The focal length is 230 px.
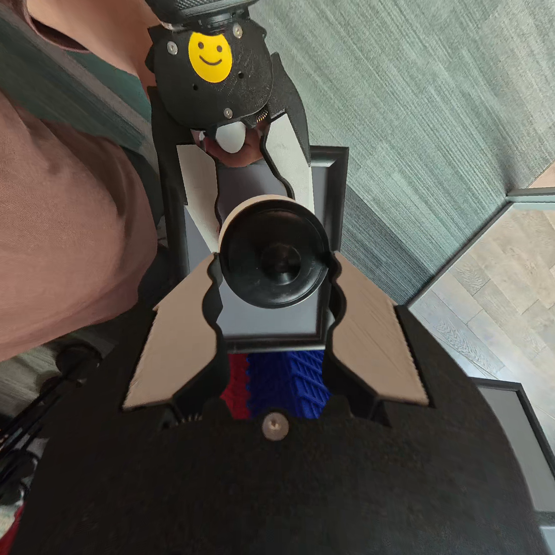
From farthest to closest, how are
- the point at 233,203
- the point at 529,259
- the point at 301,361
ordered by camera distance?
the point at 529,259, the point at 301,361, the point at 233,203

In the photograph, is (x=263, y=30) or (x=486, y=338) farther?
(x=486, y=338)

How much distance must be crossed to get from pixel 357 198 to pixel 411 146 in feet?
1.313

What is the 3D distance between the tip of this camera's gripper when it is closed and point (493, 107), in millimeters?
1898

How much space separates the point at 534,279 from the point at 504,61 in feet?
4.525

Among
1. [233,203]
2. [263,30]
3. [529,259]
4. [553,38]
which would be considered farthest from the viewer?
[529,259]

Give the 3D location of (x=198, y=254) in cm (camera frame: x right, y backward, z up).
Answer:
(-11.4, -33.4, 3.3)

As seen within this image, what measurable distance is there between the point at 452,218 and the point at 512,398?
113.9 cm

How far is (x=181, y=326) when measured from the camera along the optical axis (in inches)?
3.24

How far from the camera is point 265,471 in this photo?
45mm

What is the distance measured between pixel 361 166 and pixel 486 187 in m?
0.820

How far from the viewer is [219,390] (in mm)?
73

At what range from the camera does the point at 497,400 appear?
66.1cm

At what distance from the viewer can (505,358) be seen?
1.855 meters

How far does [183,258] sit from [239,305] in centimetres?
10.8

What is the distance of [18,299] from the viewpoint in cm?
23.2

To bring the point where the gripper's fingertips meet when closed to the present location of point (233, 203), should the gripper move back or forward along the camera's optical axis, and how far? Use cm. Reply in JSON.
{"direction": "forward", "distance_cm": 16.8}

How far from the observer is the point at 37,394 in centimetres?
144.4

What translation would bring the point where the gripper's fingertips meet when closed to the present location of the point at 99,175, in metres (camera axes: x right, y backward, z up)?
(-0.250, -0.174, 0.129)

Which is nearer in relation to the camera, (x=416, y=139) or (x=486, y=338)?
(x=416, y=139)

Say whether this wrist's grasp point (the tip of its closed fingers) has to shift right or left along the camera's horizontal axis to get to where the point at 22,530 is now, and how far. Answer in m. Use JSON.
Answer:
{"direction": "left", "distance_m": 0.044}

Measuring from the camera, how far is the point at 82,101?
105.1cm

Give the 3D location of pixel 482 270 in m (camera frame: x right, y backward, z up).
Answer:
(1.392, -1.583, 0.048)

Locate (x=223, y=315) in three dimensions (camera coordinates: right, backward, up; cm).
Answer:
(-8.5, -36.7, -6.0)

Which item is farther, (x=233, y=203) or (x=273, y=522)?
(x=233, y=203)

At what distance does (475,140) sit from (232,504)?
1913 millimetres

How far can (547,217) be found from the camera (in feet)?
4.999
